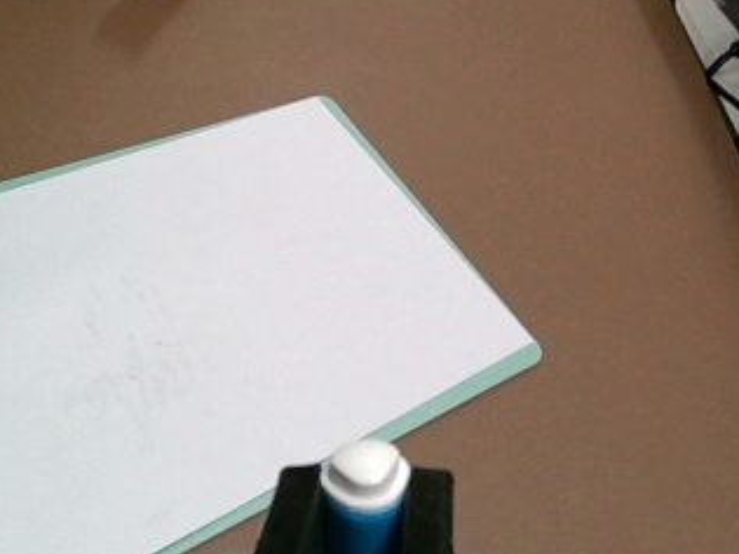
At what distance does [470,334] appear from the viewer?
0.47 m

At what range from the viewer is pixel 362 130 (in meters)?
0.56

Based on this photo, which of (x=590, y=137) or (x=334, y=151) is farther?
(x=590, y=137)

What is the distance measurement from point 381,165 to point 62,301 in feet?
0.65

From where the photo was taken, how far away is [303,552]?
0.14 meters

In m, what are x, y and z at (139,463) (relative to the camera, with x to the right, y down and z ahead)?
(-0.096, 0.078, 0.397)

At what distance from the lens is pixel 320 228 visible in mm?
499

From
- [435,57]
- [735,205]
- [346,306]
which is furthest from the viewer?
[435,57]

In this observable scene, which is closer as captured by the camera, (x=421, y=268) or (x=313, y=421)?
(x=313, y=421)

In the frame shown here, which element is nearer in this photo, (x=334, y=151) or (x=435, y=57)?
(x=334, y=151)

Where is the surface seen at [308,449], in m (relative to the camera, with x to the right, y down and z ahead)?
(-0.027, 0.076, 0.415)

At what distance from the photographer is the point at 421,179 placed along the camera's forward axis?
1.772 ft

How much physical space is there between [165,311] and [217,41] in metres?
0.22

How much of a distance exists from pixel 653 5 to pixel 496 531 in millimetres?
490

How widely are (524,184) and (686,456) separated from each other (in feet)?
0.62

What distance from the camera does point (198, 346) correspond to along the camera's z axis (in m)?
0.44

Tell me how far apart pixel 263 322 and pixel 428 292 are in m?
0.09

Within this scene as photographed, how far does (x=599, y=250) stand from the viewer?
0.53m

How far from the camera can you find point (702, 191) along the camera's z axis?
0.58 meters

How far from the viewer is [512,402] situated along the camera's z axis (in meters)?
0.45

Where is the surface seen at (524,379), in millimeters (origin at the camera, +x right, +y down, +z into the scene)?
(79, 51, 462)

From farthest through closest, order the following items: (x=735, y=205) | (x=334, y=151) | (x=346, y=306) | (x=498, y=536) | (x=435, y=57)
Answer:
(x=435, y=57) → (x=735, y=205) → (x=334, y=151) → (x=346, y=306) → (x=498, y=536)

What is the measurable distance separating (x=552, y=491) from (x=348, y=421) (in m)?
0.10
